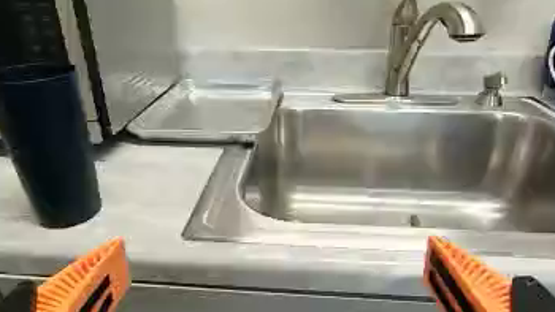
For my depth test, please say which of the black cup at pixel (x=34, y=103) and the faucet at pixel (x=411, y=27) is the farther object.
faucet

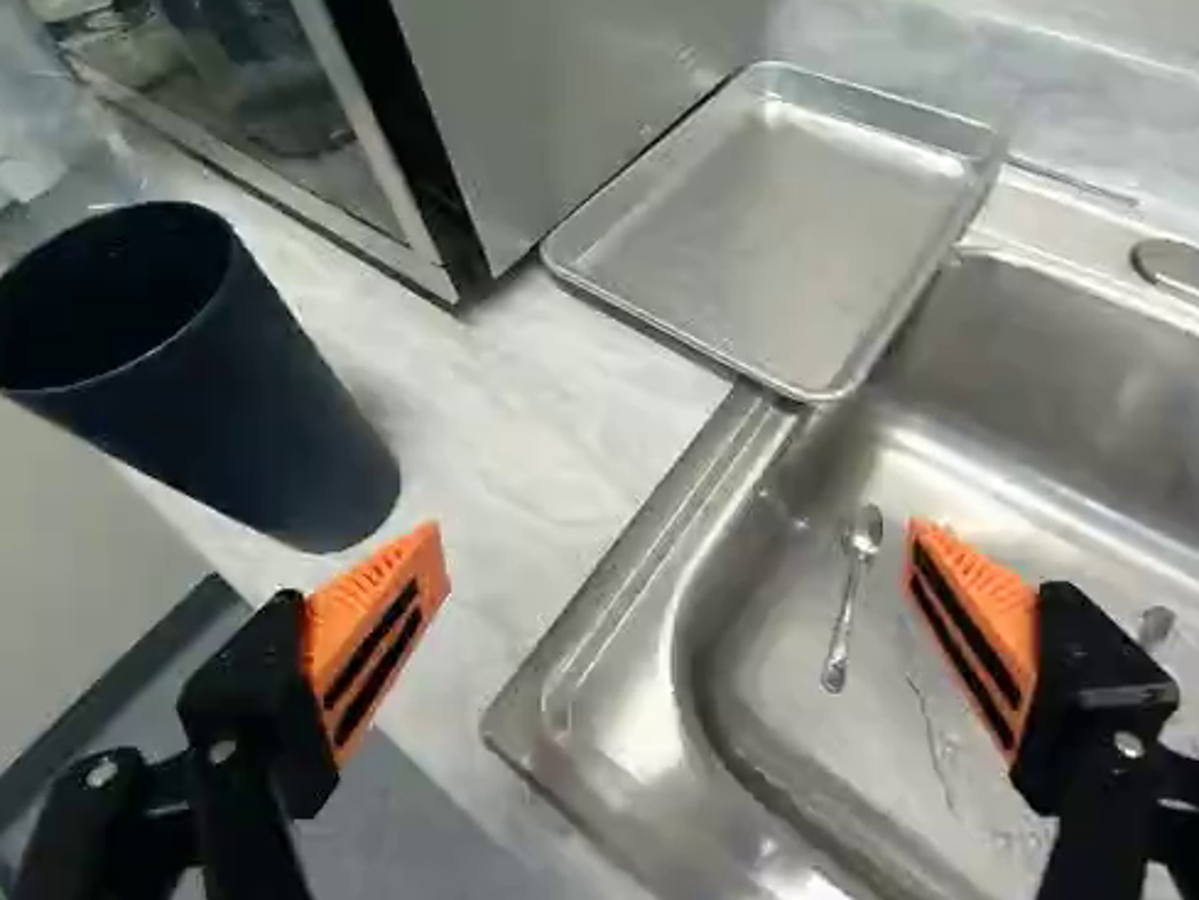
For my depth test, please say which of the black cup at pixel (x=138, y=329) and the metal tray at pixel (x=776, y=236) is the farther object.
metal tray

